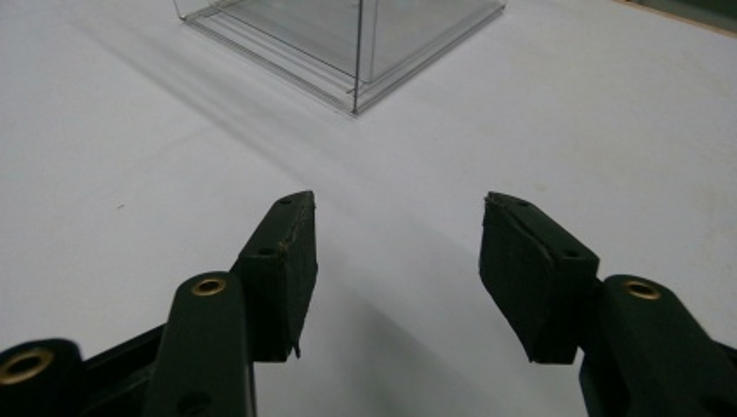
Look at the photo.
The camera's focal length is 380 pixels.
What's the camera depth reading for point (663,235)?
~6.8 inches.
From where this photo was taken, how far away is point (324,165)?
~7.2 inches.
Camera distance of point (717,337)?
~5.5 inches.
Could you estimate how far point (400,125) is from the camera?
~8.1 inches.
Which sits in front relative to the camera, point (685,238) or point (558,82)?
Point (685,238).
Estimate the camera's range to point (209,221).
~6.2 inches.
